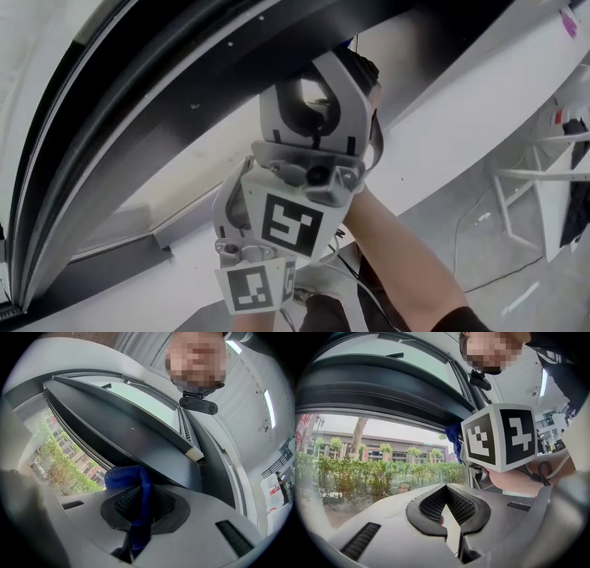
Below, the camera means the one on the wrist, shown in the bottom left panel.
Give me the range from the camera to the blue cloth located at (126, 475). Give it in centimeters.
9.4 centimeters.
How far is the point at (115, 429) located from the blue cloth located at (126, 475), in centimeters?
6.9 centimeters.
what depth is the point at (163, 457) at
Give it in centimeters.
10.3 centimeters.
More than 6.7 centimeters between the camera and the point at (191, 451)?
Yes.
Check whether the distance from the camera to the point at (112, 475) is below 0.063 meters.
No.
